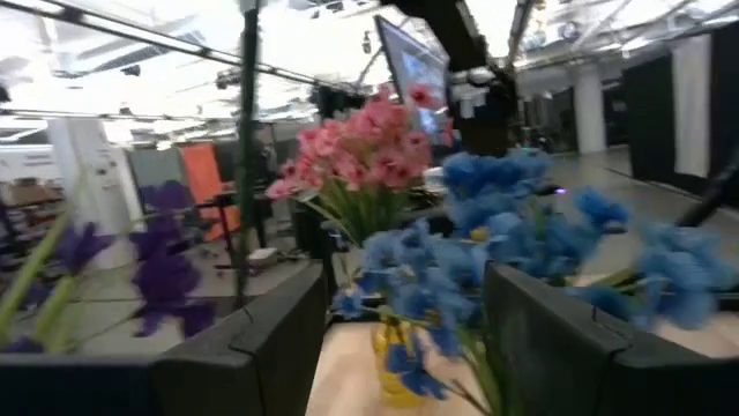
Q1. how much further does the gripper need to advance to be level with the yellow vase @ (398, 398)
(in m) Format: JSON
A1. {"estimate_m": 0.284}

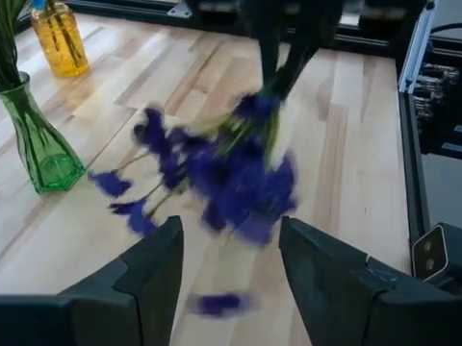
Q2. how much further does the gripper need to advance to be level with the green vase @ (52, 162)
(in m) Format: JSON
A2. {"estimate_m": 0.231}

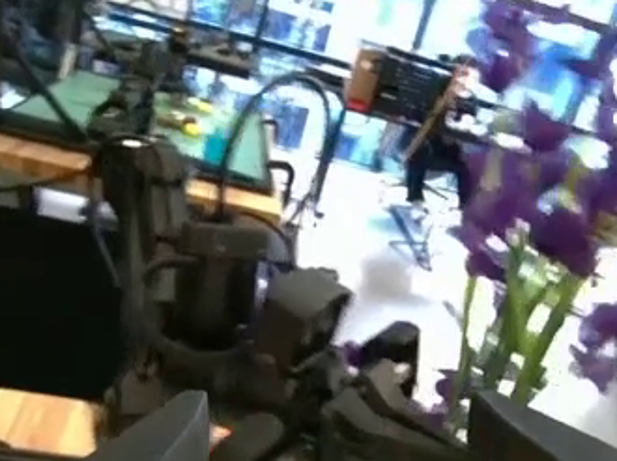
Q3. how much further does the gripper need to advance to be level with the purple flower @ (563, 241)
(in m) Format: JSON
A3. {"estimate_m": 0.132}

